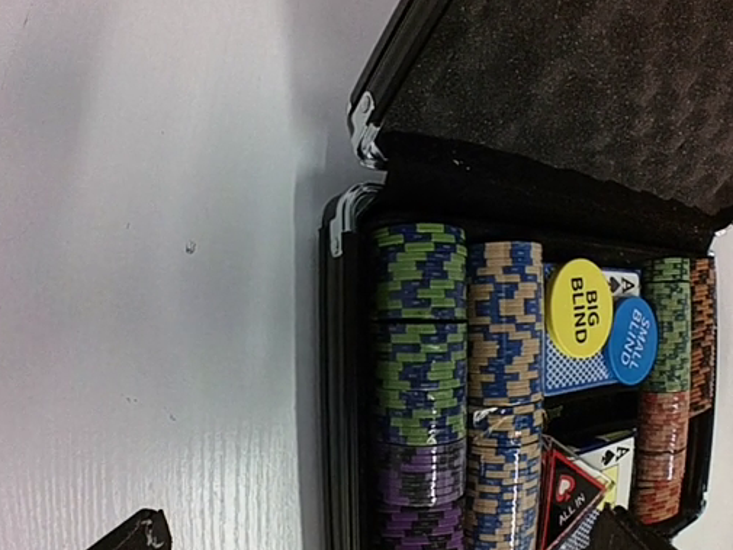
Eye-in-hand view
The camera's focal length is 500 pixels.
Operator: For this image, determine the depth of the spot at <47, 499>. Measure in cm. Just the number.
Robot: 14.7
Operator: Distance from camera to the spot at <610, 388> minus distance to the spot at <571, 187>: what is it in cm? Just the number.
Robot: 3.8
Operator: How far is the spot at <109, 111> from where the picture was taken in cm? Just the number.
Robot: 17.0
